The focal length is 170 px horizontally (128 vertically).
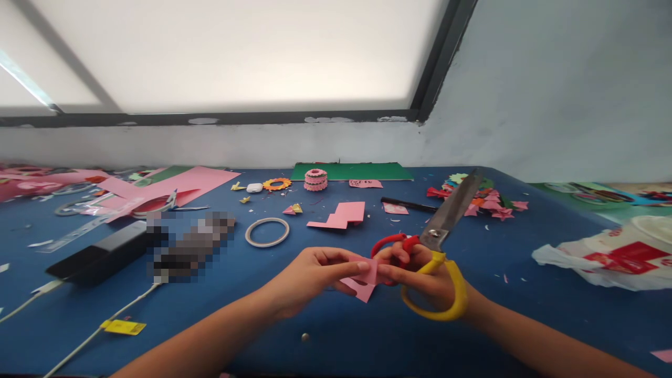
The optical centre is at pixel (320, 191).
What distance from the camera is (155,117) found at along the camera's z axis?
54.5 centimetres

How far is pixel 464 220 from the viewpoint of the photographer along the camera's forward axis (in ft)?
1.26

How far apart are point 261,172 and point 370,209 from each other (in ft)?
1.37

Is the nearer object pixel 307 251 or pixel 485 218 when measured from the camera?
pixel 307 251

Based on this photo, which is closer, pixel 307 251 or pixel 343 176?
pixel 307 251

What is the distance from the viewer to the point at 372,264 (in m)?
0.19

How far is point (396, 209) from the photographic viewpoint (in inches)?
16.54

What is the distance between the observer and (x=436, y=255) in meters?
0.17

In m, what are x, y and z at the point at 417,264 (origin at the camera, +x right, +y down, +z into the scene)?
(0.113, 0.113, 0.198)

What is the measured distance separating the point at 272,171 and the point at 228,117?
0.845 feet

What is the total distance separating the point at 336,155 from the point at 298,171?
164 millimetres

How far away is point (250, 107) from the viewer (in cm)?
51.7

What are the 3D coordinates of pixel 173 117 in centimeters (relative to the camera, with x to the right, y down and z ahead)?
(-47.0, -31.2, 54.4)

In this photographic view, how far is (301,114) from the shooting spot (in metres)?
0.53

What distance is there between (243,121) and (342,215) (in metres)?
0.50

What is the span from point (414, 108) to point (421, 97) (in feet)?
0.12

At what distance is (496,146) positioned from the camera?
0.59 metres

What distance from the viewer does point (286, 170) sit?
2.042ft

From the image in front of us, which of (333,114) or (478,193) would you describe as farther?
(333,114)

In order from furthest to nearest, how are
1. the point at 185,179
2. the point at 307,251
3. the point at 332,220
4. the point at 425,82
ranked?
1. the point at 185,179
2. the point at 425,82
3. the point at 332,220
4. the point at 307,251

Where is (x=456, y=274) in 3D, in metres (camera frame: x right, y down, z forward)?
(0.126, 0.102, 0.156)

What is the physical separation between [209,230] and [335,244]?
0.27 m

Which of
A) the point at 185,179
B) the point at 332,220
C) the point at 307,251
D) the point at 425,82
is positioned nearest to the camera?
the point at 307,251
